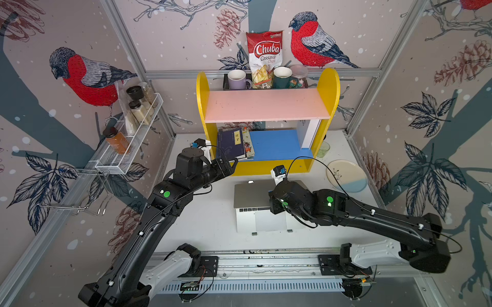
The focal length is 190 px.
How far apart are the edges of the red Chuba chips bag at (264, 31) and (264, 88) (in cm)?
23.2
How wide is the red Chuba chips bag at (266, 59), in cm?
17.3
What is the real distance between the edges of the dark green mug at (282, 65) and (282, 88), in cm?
10.5
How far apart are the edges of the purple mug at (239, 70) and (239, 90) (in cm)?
9.4
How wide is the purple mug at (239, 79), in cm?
10.1
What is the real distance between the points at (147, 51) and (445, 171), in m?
1.32
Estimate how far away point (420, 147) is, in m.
0.76
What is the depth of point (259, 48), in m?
0.78
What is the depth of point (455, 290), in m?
0.64
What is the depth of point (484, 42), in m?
0.54
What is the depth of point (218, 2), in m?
0.76
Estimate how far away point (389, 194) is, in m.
0.93
